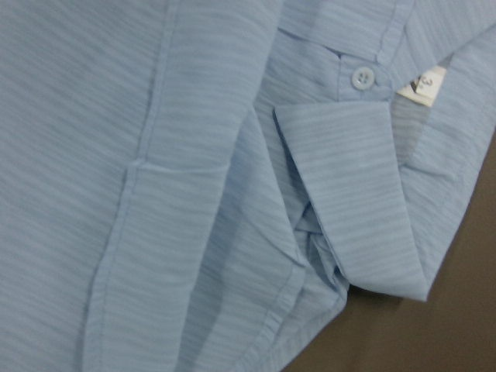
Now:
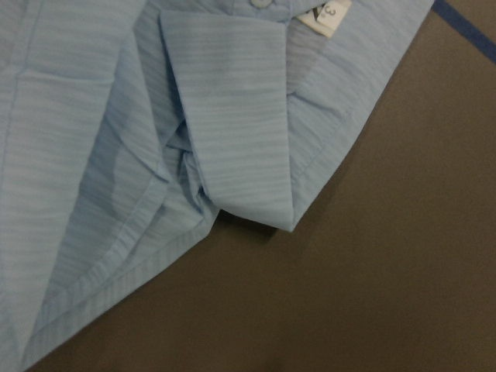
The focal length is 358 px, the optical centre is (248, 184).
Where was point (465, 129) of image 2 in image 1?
out of view
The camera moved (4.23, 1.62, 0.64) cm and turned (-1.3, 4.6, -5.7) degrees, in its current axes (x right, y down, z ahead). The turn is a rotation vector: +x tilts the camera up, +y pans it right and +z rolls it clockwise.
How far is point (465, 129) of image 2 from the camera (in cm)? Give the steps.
Same point in image 1: out of view, so can't triangulate
Estimated depth: about 22.0 cm
